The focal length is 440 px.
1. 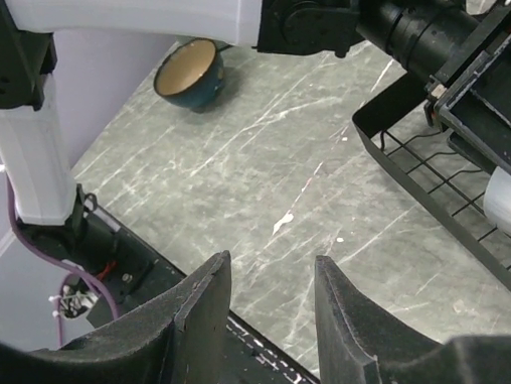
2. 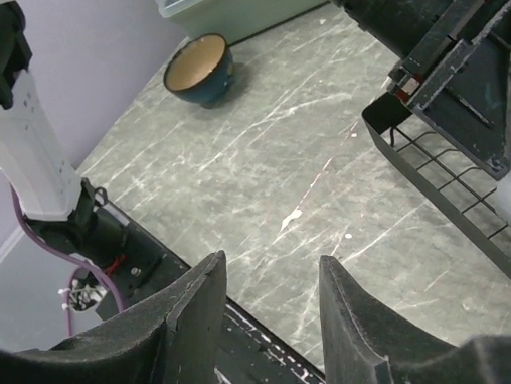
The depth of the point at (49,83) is 80.8 cm.
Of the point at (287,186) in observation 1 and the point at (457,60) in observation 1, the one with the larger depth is the point at (287,186) in observation 1.
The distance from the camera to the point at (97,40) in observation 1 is 83.8 cm.
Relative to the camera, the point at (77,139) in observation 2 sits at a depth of 87.5 cm.
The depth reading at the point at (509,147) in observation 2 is 27.5 cm.
